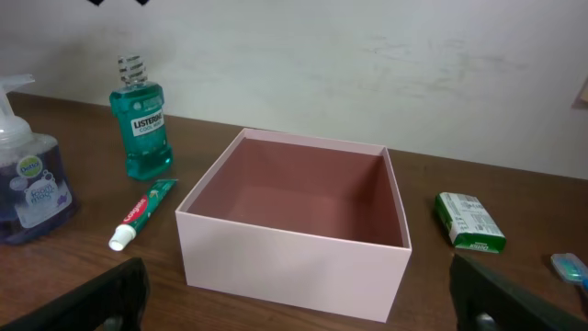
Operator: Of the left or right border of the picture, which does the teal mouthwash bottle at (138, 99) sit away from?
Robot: right
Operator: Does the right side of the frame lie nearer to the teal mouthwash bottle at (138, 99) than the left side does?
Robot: no
